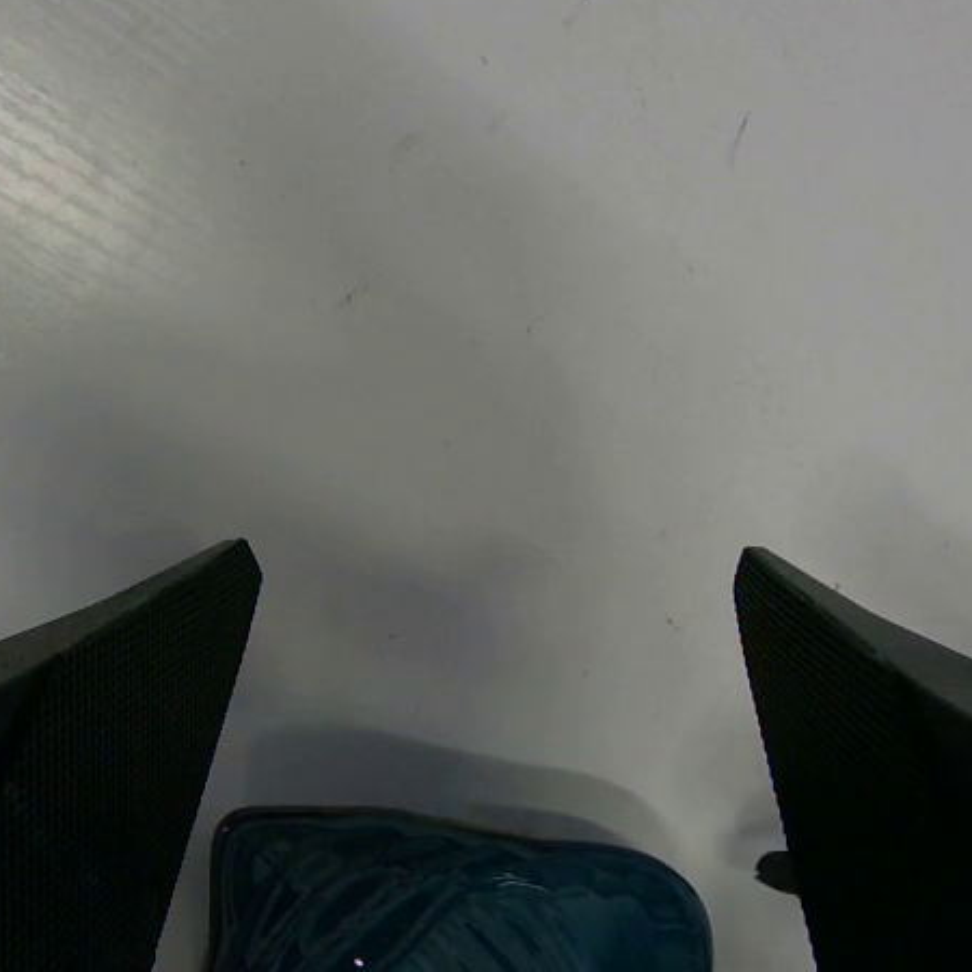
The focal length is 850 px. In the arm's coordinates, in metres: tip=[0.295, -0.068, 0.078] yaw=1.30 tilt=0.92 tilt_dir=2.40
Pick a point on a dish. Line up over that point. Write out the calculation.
Dish: at (463, 897)
Spot straight below the gripper: (356, 505)
Offset right in the picture ≈ 0.018 m
Offset up in the picture ≈ -0.095 m
Picture right, in the arm's axes = (cos(yaw), sin(yaw)) = (cos(1.30), sin(1.30)) = (0.267, 0.964)
Picture up, in the arm's axes = (-sin(yaw), cos(yaw)) = (-0.964, 0.267)
Move = offset right * picture right + offset up * picture up = 0.018 * (0.267, 0.964) + (-0.095) * (-0.964, 0.267) = (0.096, -0.008) m
Goal = tip + move = (0.295, -0.068) + (0.096, -0.008) = (0.391, -0.076) m
Length of the move = sqrt(0.096^2 + (-0.008)^2) = 0.096 m
Already lined up (within 0.02 m)? 0.096 >= 0.02, so no
